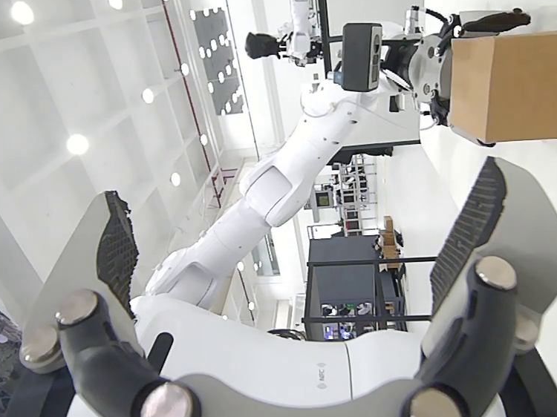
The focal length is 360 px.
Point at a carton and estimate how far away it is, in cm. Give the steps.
Position in the image: (529, 83)
Endpoints: (525, 33), (531, 140)
Span in the image = sqrt((531 - 525)^2 + (140 - 33)^2) = 107 px
Actual span ≈ 8.4 cm
Depth = focal length * actual span / span in the image = 360 * 8.4 / 107 = 28.3 cm
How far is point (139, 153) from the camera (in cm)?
554.7
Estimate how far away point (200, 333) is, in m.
0.520
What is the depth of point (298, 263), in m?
6.561
